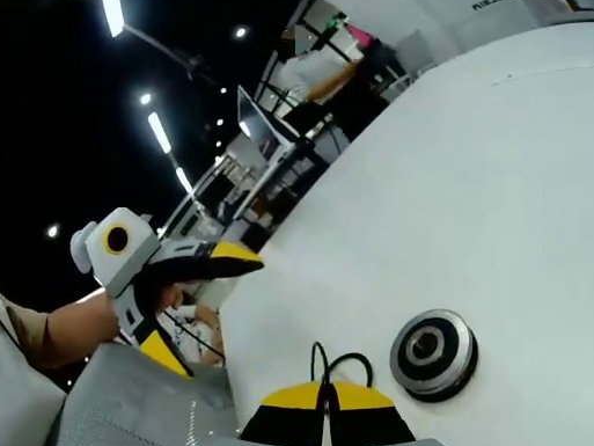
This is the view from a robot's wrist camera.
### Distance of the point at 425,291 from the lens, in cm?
13.4 cm

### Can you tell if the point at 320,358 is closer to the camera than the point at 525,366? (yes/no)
no

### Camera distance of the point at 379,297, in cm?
16.6 cm

